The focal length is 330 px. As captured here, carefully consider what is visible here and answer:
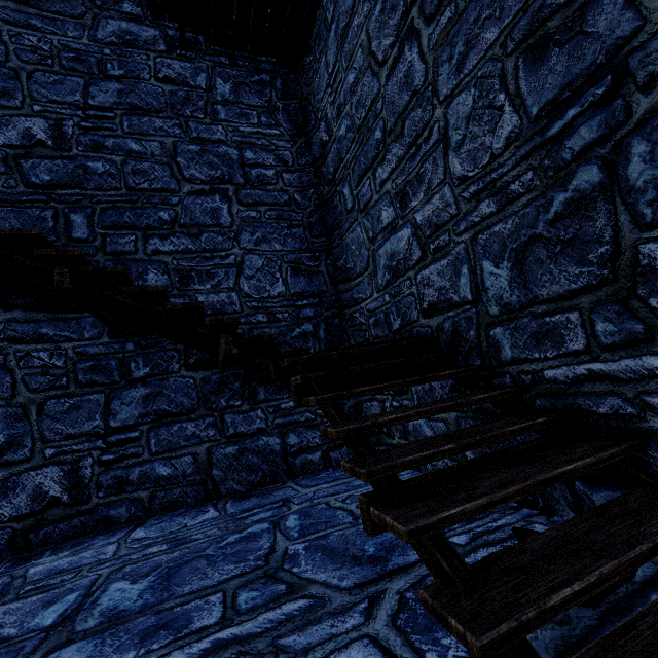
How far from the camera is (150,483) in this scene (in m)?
4.48

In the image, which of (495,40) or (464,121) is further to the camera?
(464,121)

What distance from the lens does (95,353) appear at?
459 cm

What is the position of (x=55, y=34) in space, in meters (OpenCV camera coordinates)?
(-4.45, -4.78, 5.34)

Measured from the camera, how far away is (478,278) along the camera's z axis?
305 centimetres

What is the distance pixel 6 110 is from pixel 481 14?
21.1ft

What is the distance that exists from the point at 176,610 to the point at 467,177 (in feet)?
13.6

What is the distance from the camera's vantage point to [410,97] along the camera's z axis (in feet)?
12.0

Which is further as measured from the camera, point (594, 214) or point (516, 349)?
point (516, 349)

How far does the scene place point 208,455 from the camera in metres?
4.78

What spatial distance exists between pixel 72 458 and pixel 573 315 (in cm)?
569

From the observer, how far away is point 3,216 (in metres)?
4.58

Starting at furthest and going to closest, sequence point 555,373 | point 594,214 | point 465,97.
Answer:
1. point 465,97
2. point 555,373
3. point 594,214

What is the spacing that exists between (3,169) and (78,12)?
3.19 metres

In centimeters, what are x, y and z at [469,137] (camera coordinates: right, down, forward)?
(127, -174, 298)

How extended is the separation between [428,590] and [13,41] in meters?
8.54

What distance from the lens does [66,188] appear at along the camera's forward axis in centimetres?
491

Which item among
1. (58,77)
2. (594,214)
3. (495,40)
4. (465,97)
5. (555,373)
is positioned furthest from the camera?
(58,77)

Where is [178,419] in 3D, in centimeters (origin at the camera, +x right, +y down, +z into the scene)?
(-218, 131, 475)

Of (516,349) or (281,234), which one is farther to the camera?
(281,234)

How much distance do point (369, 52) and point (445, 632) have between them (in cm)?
582

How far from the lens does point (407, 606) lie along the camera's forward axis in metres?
1.91

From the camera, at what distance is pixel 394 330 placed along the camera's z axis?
14.8 ft
